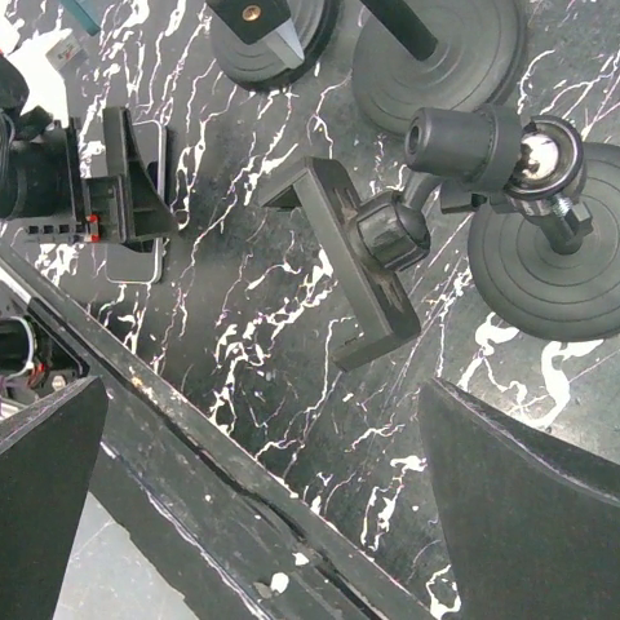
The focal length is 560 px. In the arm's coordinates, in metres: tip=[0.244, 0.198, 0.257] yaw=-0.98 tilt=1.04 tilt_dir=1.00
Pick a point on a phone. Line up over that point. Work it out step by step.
Phone: at (134, 264)
Going straight down, the gripper lands at: (487, 364)
Offset right in the picture ≈ -0.314 m
Offset up in the picture ≈ 0.088 m
Picture right, in the arm's axes = (cos(yaw), sin(yaw)) = (cos(-0.98), sin(-0.98)) = (0.557, -0.830)
Picture up, in the arm's axes = (-sin(yaw), cos(yaw)) = (0.830, 0.557)
Move = offset right * picture right + offset up * picture up = -0.314 * (0.557, -0.830) + 0.088 * (0.830, 0.557) = (-0.102, 0.310) m
Target = tip + move = (0.244, 0.198) + (-0.102, 0.310) = (0.142, 0.508) m
Distance to move = sqrt((-0.102)^2 + 0.310^2) = 0.326 m
Lined up already (within 0.02 m)? 0.326 >= 0.02, so no
